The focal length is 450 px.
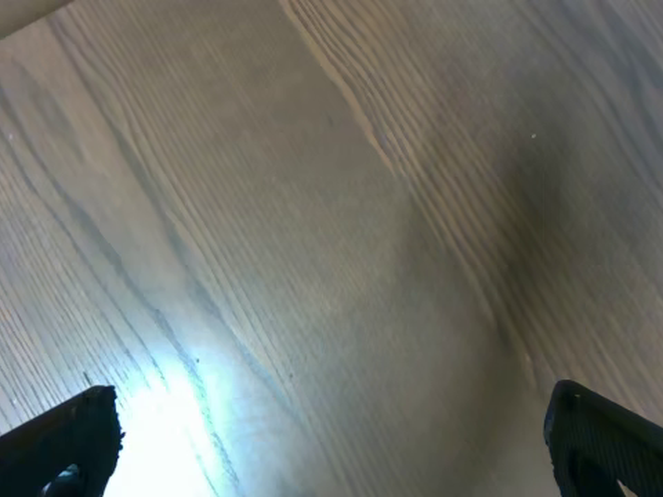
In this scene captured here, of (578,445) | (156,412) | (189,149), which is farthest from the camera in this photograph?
(189,149)

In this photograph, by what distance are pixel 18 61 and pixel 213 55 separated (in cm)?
17.3

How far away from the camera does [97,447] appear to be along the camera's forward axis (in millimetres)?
86

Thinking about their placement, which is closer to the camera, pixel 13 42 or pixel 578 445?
pixel 578 445

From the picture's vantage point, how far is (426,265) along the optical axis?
391mm

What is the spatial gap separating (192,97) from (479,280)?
301mm

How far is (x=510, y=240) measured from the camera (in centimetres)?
39.8

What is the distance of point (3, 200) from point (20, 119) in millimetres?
74

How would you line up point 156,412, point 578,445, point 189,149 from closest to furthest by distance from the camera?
point 578,445
point 156,412
point 189,149

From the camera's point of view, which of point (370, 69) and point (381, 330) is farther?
point (370, 69)

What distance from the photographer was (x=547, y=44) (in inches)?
16.72

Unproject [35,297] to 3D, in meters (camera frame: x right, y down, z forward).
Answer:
(-0.248, 0.041, 0.368)

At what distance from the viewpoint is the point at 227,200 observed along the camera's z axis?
388 millimetres

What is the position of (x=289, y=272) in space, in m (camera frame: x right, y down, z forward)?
(-0.036, 0.021, 0.383)

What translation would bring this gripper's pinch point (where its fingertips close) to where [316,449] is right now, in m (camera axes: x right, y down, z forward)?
(-0.009, 0.131, 0.272)

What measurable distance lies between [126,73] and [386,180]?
0.251 metres

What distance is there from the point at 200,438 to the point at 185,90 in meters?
0.300

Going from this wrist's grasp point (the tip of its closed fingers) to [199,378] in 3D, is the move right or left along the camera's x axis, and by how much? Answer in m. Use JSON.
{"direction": "left", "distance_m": 0.107}

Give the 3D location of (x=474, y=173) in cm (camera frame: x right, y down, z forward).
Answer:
(12.8, -6.7, 40.4)

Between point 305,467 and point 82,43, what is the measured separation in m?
0.419

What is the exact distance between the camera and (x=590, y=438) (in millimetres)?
81

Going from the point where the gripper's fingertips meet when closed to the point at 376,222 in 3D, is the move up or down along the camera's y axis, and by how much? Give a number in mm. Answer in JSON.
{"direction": "up", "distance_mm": 56}

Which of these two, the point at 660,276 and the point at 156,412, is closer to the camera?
the point at 156,412

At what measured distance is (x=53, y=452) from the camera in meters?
0.073

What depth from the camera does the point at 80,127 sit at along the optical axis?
1.273 ft

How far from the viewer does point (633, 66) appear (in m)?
0.427

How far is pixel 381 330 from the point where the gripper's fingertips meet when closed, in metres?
0.292
